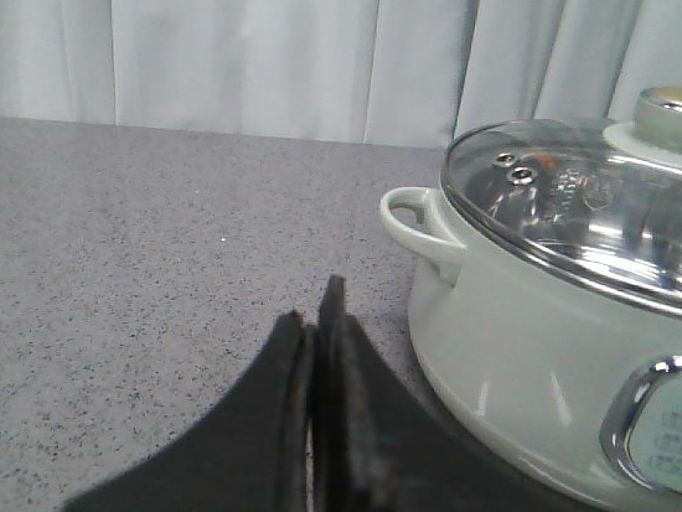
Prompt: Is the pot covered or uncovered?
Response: Covered with its lid

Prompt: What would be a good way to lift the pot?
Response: By its side handles

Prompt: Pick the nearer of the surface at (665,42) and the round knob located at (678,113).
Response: the round knob located at (678,113)

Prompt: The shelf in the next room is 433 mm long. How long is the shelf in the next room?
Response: The shelf in the next room is 433 mm long.

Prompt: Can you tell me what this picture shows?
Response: A pale pot with a clear lid sits on a speckled grey surface in front of a whitish backdrop, with a dark, blurry shape in the foreground.

